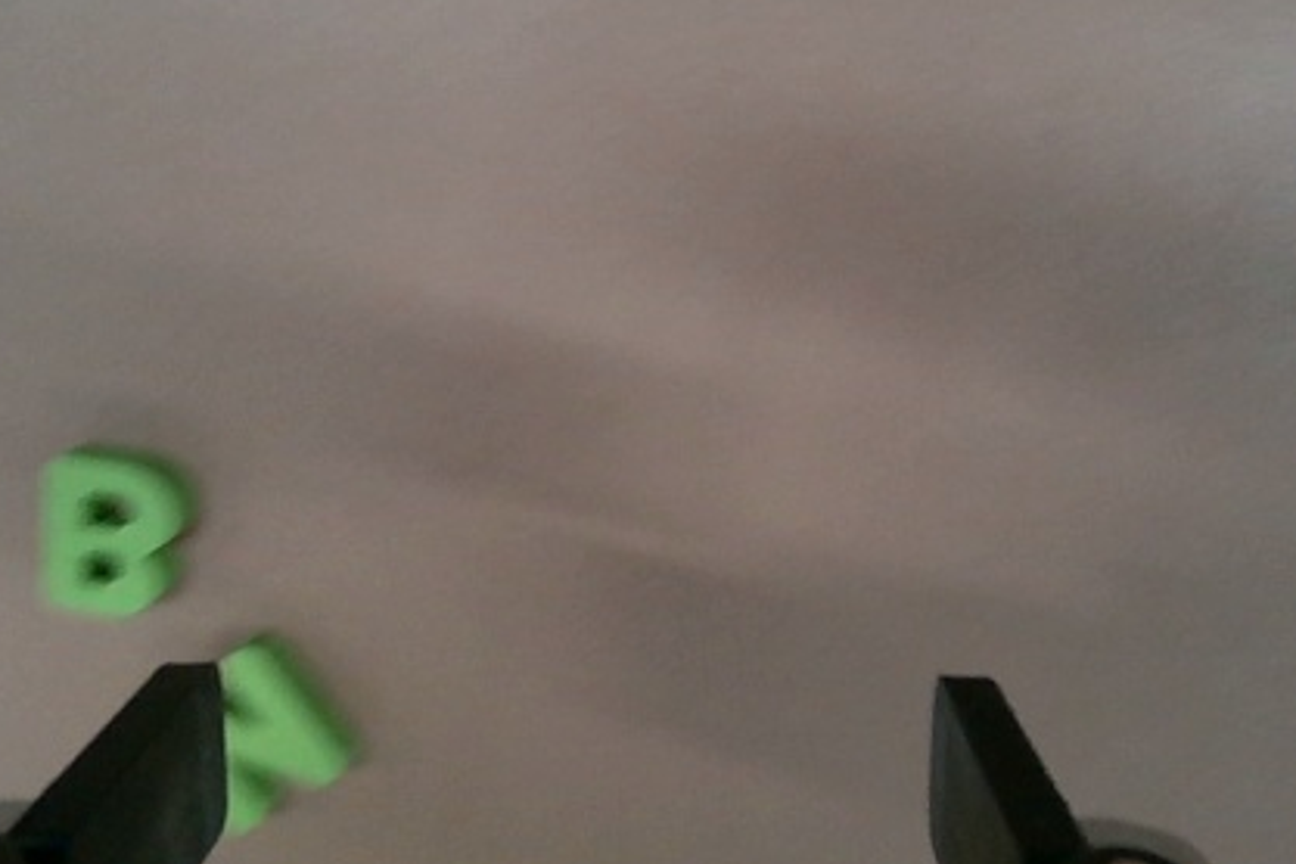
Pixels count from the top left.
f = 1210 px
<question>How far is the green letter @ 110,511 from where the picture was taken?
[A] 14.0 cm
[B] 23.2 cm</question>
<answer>[B]</answer>
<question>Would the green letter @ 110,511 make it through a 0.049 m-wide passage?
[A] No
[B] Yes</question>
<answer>[B]</answer>
